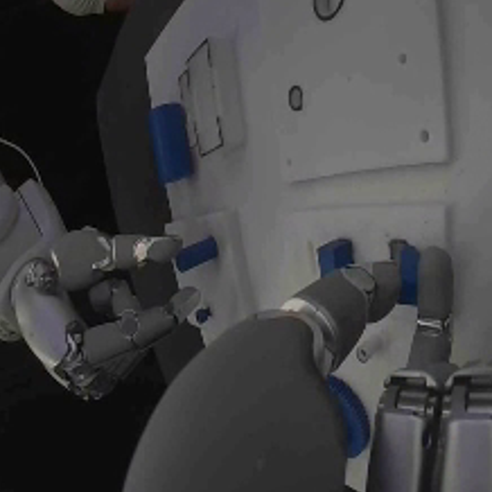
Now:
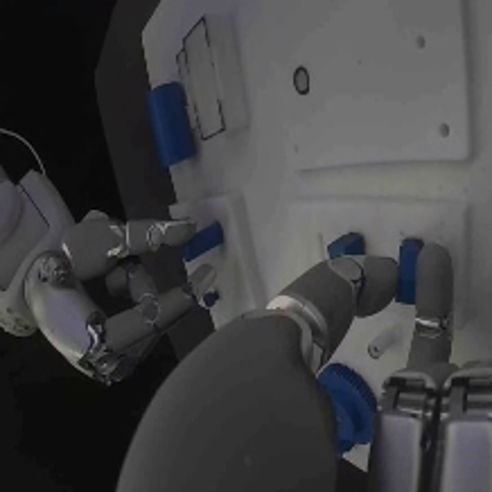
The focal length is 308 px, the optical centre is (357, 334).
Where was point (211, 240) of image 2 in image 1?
[202, 254]
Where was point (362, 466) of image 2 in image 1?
[351, 480]
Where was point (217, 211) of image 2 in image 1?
[213, 226]
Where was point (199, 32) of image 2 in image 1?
[202, 54]
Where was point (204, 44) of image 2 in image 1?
[206, 65]
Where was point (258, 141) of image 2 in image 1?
[254, 157]
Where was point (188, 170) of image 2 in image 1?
[185, 188]
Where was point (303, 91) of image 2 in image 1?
[297, 107]
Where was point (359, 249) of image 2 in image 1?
[348, 254]
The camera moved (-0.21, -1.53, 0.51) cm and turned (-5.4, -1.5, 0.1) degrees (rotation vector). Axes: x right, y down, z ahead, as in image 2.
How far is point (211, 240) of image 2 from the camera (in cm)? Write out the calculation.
Same point in image 1: (202, 254)
Lens distortion: too large to triangulate
Depth by eye ≈ 23.3 cm
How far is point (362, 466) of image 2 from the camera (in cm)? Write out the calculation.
Same point in image 1: (351, 480)
Lens distortion: too large to triangulate
Depth by eye ≈ 27.3 cm
